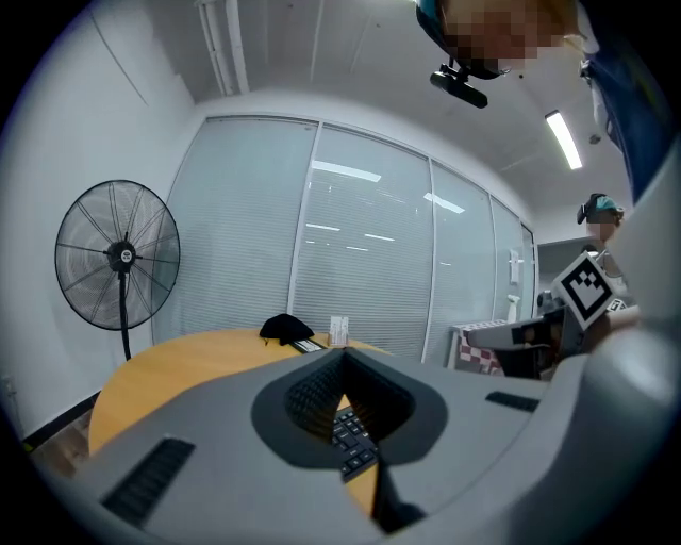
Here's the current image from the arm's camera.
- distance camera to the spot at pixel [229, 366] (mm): 400
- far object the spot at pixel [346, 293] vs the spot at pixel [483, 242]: spot at pixel [483, 242]
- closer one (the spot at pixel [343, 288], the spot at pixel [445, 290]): spot at pixel [343, 288]
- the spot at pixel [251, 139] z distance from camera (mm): 961
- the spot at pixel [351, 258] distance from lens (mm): 1098
